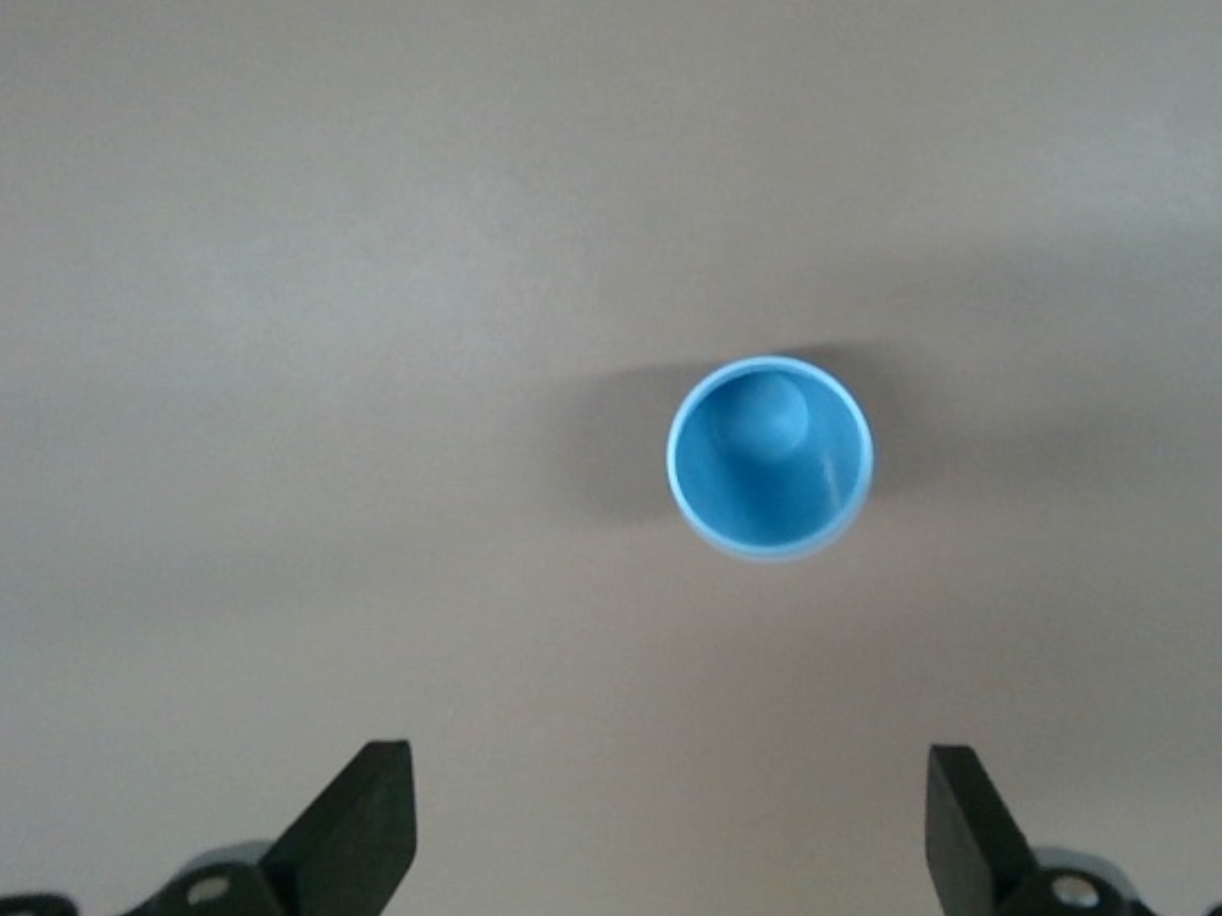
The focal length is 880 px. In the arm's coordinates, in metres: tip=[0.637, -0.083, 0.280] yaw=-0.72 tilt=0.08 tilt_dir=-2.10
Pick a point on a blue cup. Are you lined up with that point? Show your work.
Blue cup: pixel (770, 439)
Where the gripper would land: (695, 496)
Offset right in the image: about 0.037 m
Offset up in the image: about 0.029 m
Image right, in the arm's axes = (cos(yaw), sin(yaw)) = (cos(-0.72), sin(-0.72)) = (0.752, -0.659)
Image up, in the arm's axes = (-sin(yaw), cos(yaw)) = (0.659, 0.752)
Move = offset right * image right + offset up * image up = 0.037 * (0.752, -0.659) + 0.029 * (0.659, 0.752) = (0.047, -0.003) m
Target = tip + move = (0.637, -0.083) + (0.047, -0.003) = (0.684, -0.086) m
Length of the move = sqrt(0.047^2 + (-0.003)^2) = 0.047 m
Lined up (within 0.02 m)? 0.047 >= 0.02, so no
